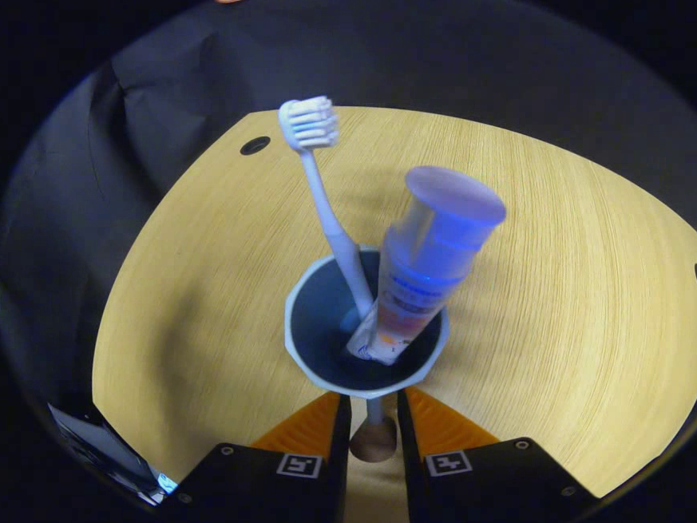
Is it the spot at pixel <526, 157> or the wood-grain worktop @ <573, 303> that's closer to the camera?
wood-grain worktop @ <573, 303>

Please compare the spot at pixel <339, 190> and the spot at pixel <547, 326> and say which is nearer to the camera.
spot at pixel <547, 326>

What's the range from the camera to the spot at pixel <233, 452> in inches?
2.3

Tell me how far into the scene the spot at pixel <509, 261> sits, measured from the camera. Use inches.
8.7

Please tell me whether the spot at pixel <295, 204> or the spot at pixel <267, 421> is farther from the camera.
spot at pixel <295, 204>

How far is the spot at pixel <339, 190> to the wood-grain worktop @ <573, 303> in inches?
12.0

